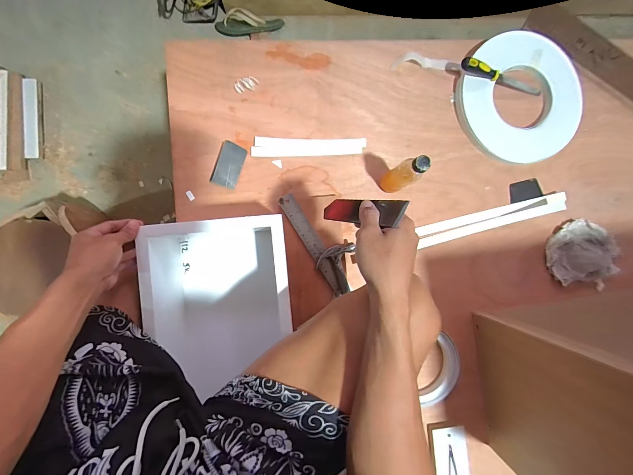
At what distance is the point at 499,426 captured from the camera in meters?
0.658

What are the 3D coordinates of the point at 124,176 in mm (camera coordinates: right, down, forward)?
(-744, -237, 1072)

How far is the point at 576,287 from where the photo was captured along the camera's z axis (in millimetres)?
849

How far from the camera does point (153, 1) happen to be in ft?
3.720

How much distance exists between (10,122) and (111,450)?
4.127 feet

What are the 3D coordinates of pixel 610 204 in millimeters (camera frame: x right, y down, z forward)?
(847, -96, 795)

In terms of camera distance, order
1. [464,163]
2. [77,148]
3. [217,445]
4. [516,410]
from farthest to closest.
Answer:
[77,148] > [464,163] > [516,410] > [217,445]

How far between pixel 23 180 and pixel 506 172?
1.628 m

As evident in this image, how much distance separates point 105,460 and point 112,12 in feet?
4.842

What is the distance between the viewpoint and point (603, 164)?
0.767 meters

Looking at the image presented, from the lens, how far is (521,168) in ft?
2.346

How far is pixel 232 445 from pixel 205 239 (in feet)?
1.356

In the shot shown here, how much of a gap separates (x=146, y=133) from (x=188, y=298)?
0.844 meters

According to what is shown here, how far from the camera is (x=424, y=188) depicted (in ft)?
2.380

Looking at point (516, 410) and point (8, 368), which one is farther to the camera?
point (516, 410)

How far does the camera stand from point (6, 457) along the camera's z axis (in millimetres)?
247

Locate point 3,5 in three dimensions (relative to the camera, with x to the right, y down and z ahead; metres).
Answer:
(-1.207, -0.897, 1.067)

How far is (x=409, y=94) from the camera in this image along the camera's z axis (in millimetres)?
705

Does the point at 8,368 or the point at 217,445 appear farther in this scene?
the point at 217,445

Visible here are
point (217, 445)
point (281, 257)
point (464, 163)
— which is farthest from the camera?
point (464, 163)

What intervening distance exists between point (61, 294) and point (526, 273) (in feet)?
3.223

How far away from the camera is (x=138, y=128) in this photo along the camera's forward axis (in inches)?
43.82

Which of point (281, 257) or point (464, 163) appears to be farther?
point (464, 163)
